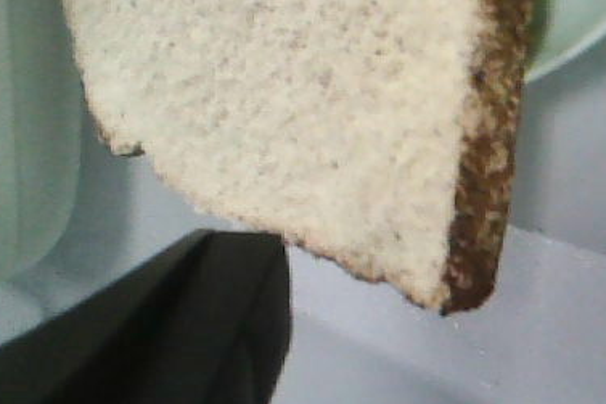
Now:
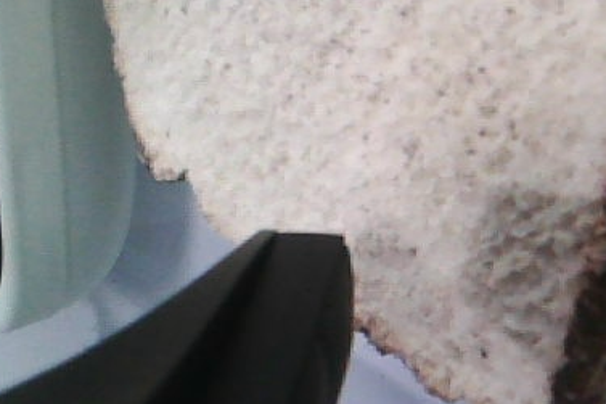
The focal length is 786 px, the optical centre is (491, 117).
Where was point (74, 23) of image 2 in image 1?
[35, 24]
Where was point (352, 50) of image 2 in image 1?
[273, 9]
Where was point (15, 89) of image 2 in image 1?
out of view
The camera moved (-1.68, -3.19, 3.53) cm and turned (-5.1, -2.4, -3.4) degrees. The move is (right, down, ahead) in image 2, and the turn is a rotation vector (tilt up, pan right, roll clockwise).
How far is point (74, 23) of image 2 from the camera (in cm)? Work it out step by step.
Match in image 1: (35, 24)
Lens distortion: small
Without the rotation = (35, 24) rotated by (5.1, 2.4, 3.4) degrees = (79, -71)
Disparity in y = -71 - 23 = -94 px
Pixels from centre = -71 - 117 = -188 px
Depth = (focal length * move down - pixels from centre * move ahead) / disparity = (786 * (-3.19) - (-188) * 3.53) / (-94) = (-2507.34 - (-663.64)) / (-94) = -1843.7 / (-94) = 19.6 cm
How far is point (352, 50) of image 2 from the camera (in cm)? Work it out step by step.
Match in image 1: (273, 9)
Lens distortion: small
Without the rotation = (273, 9) rotated by (5.1, 2.4, 3.4) degrees = (314, -74)
Disparity in y = -74 - 50 = -124 px
Pixels from centre = -74 - 117 = -191 px
Depth = (focal length * move down - pixels from centre * move ahead) / disparity = (786 * (-3.19) - (-191) * 3.53) / (-124) = (-2507.34 - (-674.23)) / (-124) = -1833.11 / (-124) = 14.8 cm
